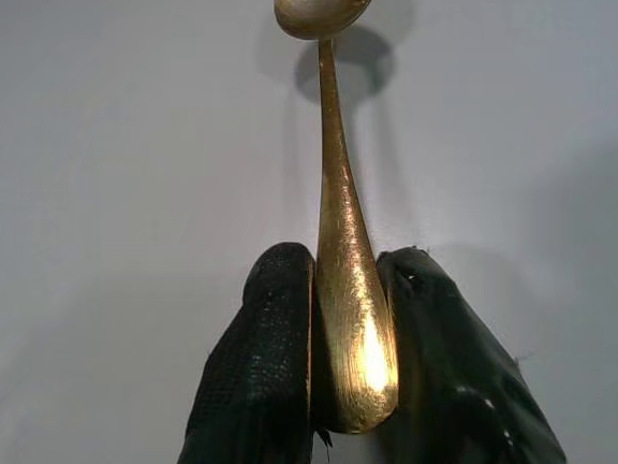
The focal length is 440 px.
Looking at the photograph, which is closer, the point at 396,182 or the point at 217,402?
the point at 217,402

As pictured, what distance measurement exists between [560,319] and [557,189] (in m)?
0.036

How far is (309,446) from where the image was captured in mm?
69

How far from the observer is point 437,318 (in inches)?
2.75

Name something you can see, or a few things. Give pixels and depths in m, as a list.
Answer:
- spoon (335,141): 0.125 m

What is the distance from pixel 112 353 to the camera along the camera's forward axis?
130mm

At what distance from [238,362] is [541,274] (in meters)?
0.079

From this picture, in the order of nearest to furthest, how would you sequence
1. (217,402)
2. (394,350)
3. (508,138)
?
(217,402)
(394,350)
(508,138)

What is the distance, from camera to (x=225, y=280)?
130 mm

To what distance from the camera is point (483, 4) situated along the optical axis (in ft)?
0.514

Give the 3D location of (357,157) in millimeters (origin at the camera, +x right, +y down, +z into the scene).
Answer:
(15, -24, 140)

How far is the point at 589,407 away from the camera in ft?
0.291

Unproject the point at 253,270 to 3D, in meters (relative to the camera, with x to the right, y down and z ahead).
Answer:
(-0.011, 0.008, 0.088)

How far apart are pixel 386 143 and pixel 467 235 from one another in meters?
0.041

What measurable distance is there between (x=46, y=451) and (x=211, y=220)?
7.9 centimetres

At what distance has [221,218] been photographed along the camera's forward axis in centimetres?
14.3

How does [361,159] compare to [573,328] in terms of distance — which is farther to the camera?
[361,159]

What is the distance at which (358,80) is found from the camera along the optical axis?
0.158 meters
